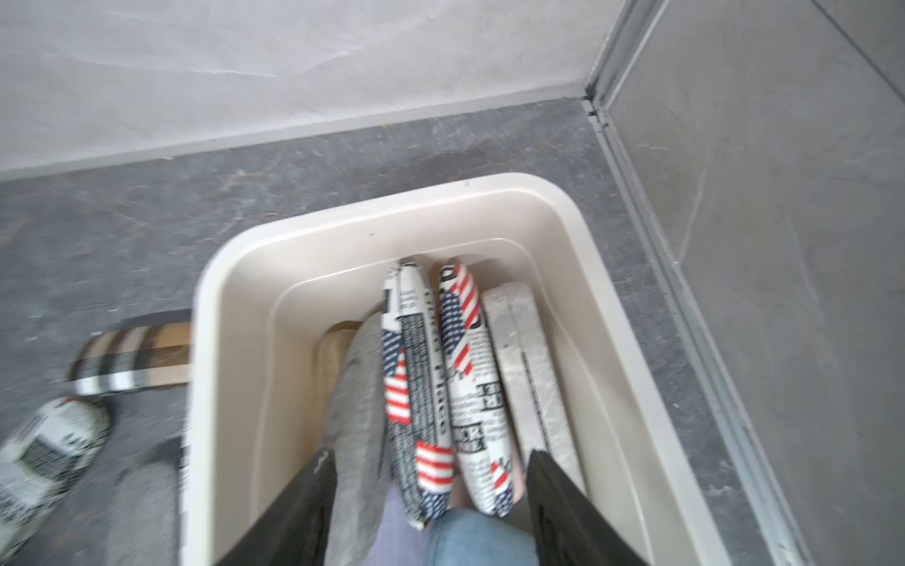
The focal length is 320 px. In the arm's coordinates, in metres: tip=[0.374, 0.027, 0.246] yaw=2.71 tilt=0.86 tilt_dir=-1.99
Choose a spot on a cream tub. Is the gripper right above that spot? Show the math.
Cream tub: pixel (229, 274)
Spot straight below the gripper: (438, 445)
Offset right in the picture ≈ -0.121 m
Offset up in the picture ≈ 0.083 m
Picture right, in the arm's axes = (cos(yaw), sin(yaw)) = (cos(2.71), sin(2.71)) = (-0.908, 0.418)
Picture up, in the arm's axes = (-sin(yaw), cos(yaw)) = (-0.418, -0.908)
Move = offset right × picture right + offset up × picture up = -0.121 × (-0.908, 0.418) + 0.083 × (-0.418, -0.908) = (0.075, -0.126) m
Goal = tip + move = (0.374, 0.027) + (0.075, -0.126) = (0.449, -0.099) m
Length of the move = √(0.075² + (-0.126)²) = 0.147 m
Lined up (within 0.02 m)? 0.147 ≥ 0.02, so no
